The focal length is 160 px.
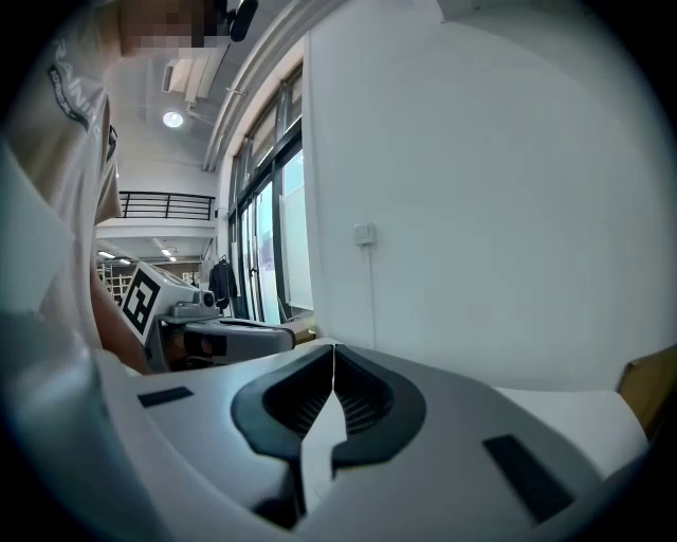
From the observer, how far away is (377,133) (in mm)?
572

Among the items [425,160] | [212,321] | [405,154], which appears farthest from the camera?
[405,154]

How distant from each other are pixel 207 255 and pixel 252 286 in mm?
3170

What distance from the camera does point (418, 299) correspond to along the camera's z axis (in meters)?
0.53

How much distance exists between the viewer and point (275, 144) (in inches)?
63.46

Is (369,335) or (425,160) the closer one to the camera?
(425,160)

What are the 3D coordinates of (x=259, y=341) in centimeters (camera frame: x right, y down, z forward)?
(-7.1, 6.5, 12.7)

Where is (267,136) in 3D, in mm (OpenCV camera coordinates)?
(-1228, -2280, 2134)

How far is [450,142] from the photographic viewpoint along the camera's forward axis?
0.40m

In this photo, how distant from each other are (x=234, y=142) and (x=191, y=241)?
10.051 ft

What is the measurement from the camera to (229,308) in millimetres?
3010

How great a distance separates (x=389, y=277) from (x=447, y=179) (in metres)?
0.41

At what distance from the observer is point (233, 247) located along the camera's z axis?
3108 millimetres

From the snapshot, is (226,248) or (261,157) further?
(226,248)

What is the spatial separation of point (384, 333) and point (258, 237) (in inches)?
84.78

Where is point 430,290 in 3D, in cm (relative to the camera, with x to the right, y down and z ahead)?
(31.3, 7.5, 50.0)

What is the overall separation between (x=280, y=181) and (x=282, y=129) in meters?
0.81

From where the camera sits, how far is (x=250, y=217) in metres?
2.32

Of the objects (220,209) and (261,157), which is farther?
(220,209)

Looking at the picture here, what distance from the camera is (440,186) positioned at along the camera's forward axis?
44.6 cm

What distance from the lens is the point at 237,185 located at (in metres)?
3.02

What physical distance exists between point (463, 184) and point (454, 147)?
14.2cm

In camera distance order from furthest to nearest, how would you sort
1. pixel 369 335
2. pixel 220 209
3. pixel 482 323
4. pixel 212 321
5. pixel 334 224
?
pixel 220 209 > pixel 334 224 > pixel 369 335 > pixel 482 323 > pixel 212 321
